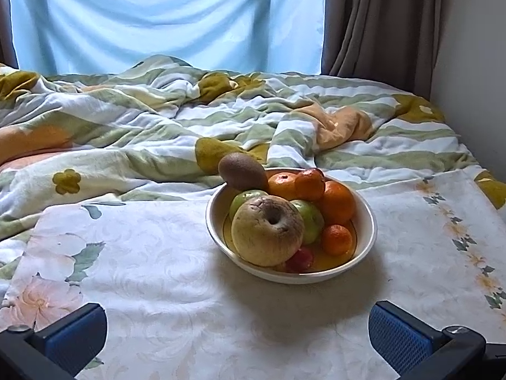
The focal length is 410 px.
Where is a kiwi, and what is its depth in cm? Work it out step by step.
Position in the image: (242, 170)
Edge pixels: (218, 173), (265, 170)
Span in the image = √((265 − 218)² + (173 − 170)²) = 47 px
Actual span ≈ 5.6 cm
Distance = focal length × actual span / span in the image = 410 × 5.6 / 47 = 48.9 cm
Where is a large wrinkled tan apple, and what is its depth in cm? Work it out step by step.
Position in the image: (267, 230)
Edge pixels: (235, 211), (298, 250)
Span in the image = √((298 − 235)² + (250 − 211)²) = 74 px
Actual span ≈ 7.2 cm
Distance = focal length × actual span / span in the image = 410 × 7.2 / 74 = 39.9 cm
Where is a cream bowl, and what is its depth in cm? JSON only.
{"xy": [366, 239], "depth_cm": 45.3}
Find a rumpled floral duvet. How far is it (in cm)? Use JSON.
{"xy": [46, 143], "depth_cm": 94.7}
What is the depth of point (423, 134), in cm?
107.6
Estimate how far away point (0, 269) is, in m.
0.67
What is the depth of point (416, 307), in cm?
40.2
